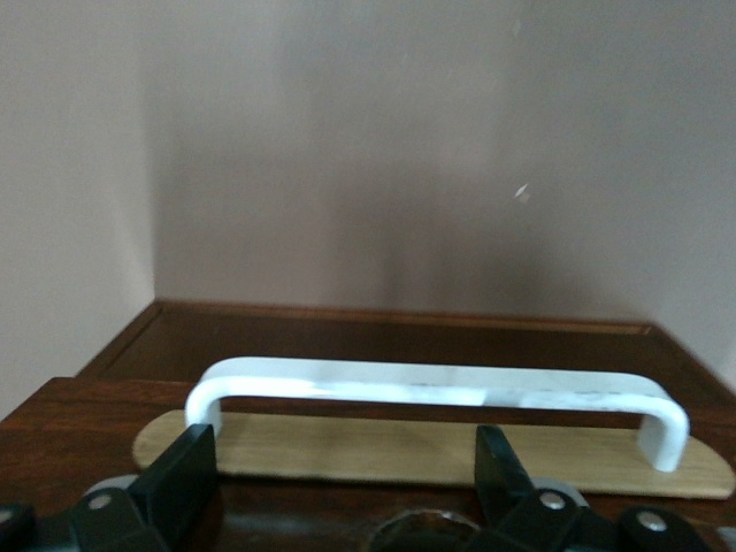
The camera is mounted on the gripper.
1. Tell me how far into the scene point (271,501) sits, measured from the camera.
Around 14.3 centimetres.
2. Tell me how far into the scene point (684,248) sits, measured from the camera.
Around 27.9 centimetres.
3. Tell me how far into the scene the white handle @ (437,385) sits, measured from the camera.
Around 13.6 centimetres.
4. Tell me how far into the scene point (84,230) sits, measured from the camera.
Around 28.3 centimetres.
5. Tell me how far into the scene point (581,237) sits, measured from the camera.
Around 27.7 centimetres.
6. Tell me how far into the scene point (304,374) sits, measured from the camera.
Around 14.2 centimetres.
